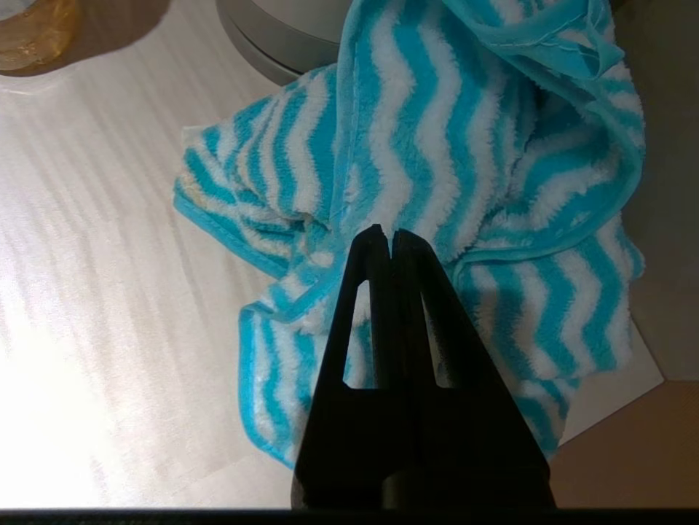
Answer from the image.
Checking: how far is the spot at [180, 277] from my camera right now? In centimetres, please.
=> 25.9 centimetres.
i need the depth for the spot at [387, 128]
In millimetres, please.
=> 163 millimetres.
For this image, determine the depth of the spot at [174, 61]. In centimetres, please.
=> 28.5 centimetres.
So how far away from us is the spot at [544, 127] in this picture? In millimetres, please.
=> 171 millimetres.
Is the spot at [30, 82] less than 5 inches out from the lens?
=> No.
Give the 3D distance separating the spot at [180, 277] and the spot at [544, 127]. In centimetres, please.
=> 19.5 centimetres.
